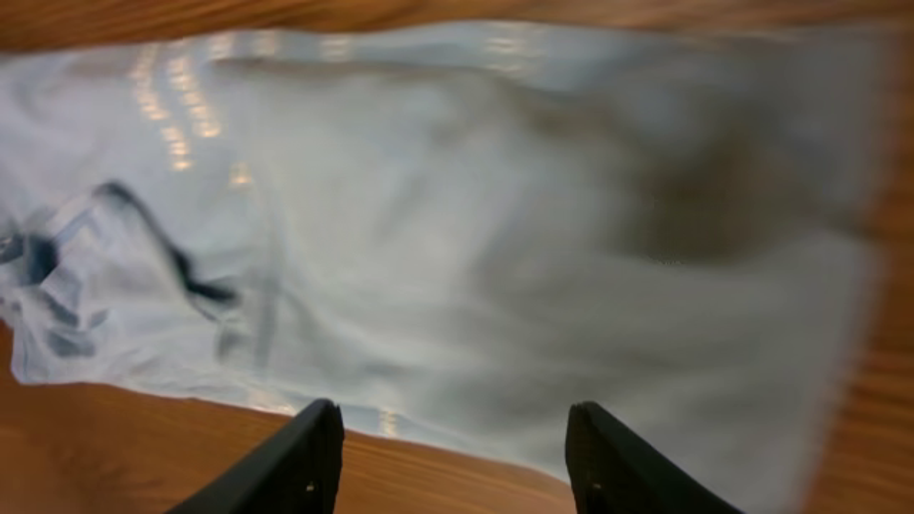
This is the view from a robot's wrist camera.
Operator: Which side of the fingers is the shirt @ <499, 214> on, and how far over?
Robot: 1.7 centimetres right
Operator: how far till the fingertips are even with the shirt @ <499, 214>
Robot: roughly 9.1 centimetres
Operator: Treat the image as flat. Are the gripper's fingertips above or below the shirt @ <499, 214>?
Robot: below
